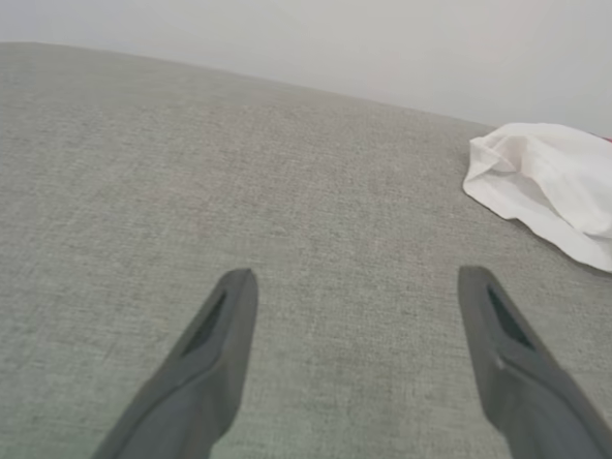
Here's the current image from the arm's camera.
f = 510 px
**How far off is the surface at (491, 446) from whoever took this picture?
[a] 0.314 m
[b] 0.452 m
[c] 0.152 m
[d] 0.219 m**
c

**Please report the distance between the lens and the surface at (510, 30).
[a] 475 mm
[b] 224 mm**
a

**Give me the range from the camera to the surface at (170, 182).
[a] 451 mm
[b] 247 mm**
b

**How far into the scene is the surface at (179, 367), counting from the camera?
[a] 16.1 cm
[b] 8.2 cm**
b

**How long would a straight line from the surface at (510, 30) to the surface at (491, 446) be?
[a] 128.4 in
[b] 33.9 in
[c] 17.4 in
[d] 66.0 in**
c

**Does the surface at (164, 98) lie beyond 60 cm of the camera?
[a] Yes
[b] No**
b

